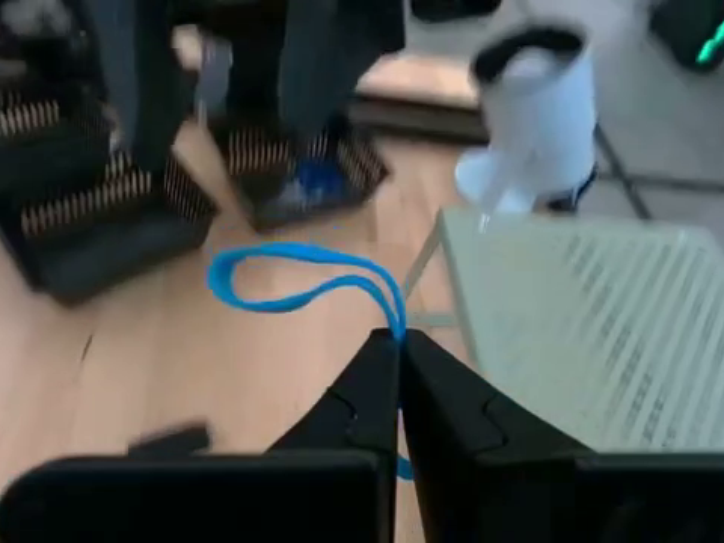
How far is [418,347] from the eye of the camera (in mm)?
94

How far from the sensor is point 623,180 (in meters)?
2.145

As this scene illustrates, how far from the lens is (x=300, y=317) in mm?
439

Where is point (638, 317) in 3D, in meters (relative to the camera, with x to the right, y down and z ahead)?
(0.182, 0.030, 0.324)

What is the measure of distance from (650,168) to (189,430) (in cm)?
245.8

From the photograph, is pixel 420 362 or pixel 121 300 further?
pixel 121 300

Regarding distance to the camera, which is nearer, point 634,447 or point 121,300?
point 634,447

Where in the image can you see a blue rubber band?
(305, 284)

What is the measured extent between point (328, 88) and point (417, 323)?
346 millimetres

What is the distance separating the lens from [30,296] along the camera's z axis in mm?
390

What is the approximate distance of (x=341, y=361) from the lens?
42.3 cm

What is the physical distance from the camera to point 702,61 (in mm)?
2879

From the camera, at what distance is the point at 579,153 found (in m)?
0.499

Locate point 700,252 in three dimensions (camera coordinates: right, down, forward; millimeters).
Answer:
(259, -14, 377)

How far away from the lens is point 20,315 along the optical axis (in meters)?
0.380

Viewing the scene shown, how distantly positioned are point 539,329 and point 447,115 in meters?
0.418

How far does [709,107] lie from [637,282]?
10.062 feet

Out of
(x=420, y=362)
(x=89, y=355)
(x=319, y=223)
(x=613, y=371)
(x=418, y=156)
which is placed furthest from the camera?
(x=418, y=156)
